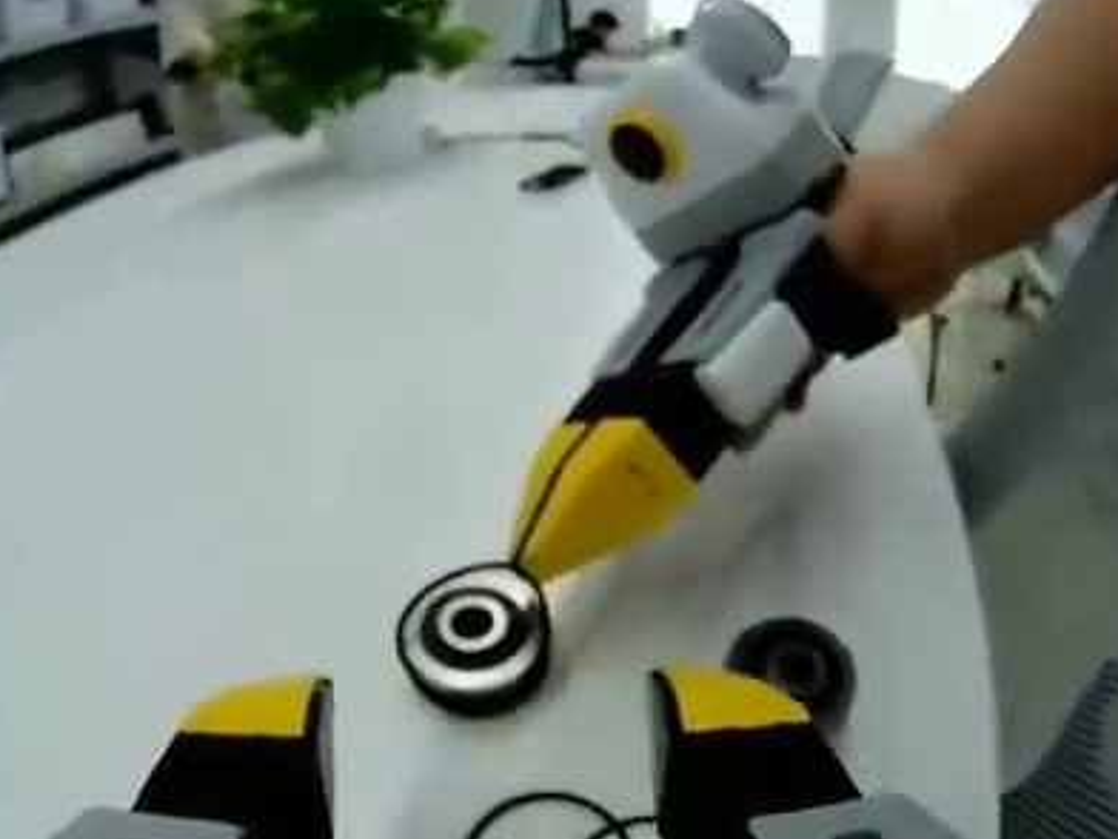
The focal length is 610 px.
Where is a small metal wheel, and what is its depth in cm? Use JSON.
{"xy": [474, 640], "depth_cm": 16.2}
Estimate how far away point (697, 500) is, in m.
0.229
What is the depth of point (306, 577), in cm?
20.8
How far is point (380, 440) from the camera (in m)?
0.274
